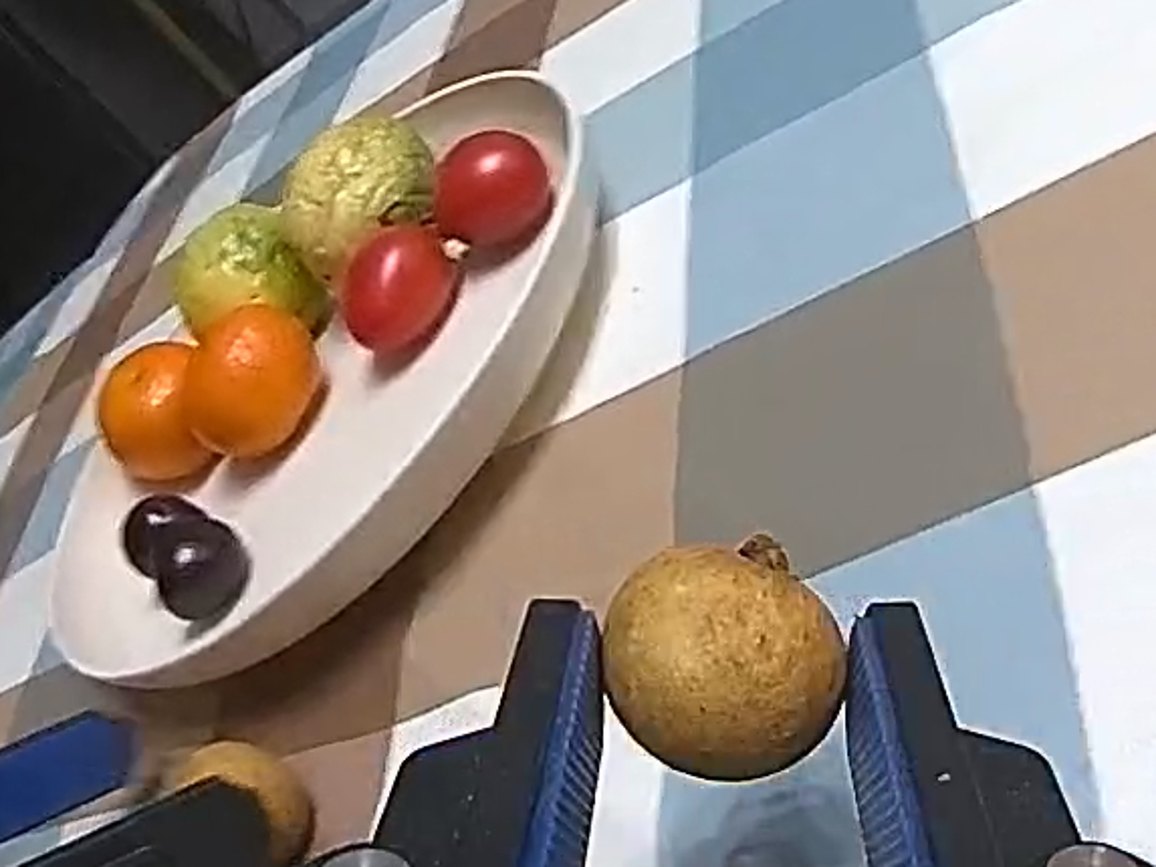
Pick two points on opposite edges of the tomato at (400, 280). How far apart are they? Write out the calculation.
Real size ≈ 3.3 cm
Endpoints: (400, 226), (400, 351)
Size in pixels = 351 - 226 = 125 px
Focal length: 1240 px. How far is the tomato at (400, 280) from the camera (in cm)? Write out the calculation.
Distance from the camera = focal length * real size / size in pixels = 1240 * 3.3 / 125 = 32.7 cm
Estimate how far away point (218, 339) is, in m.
0.322
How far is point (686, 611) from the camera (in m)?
0.115
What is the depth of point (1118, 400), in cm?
18.4
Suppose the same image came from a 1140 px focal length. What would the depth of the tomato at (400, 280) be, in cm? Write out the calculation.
Distance from the camera = focal length * real size / size in pixels = 1140 * 3.3 / 125 = 30.1 cm
